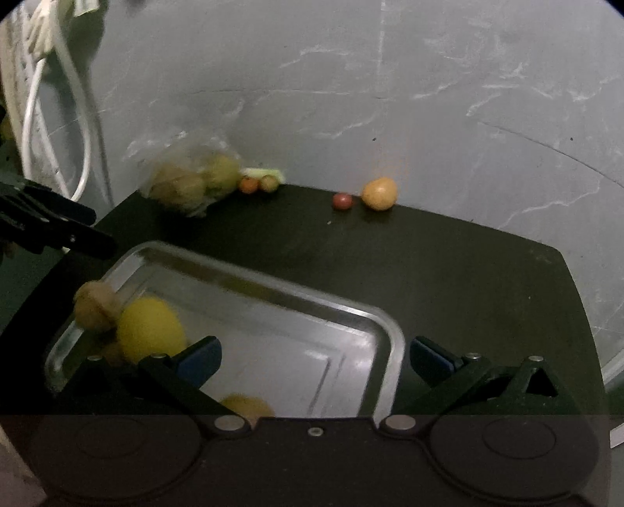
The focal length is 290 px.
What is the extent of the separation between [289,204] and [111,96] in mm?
429

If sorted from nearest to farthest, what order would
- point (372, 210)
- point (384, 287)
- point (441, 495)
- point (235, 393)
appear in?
point (441, 495)
point (235, 393)
point (384, 287)
point (372, 210)

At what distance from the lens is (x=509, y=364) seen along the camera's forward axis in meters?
0.220

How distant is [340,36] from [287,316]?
0.326 metres

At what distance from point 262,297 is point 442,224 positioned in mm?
260

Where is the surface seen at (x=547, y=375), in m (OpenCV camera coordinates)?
(0.075, 0.038, 0.064)

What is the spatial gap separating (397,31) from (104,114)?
0.553 m

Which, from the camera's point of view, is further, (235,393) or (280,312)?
(280,312)

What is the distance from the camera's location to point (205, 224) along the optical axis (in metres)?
0.367

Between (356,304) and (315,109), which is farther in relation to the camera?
(315,109)

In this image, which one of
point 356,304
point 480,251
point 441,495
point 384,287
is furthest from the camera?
point 480,251

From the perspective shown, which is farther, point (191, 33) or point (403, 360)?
point (191, 33)

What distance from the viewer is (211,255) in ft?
1.072

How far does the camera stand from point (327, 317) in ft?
0.844

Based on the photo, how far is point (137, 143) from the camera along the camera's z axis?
0.439 metres

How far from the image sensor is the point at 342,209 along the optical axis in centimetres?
38.3

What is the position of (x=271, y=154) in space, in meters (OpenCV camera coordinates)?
(-0.061, -0.148, 0.415)

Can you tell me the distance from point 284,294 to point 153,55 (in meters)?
0.435

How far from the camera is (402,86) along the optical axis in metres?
0.300

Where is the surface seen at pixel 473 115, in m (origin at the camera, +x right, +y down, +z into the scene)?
(0.197, -0.173, 0.290)

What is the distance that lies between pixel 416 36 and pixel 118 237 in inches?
18.34

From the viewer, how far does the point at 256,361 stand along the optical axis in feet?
0.747

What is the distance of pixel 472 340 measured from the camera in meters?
0.243
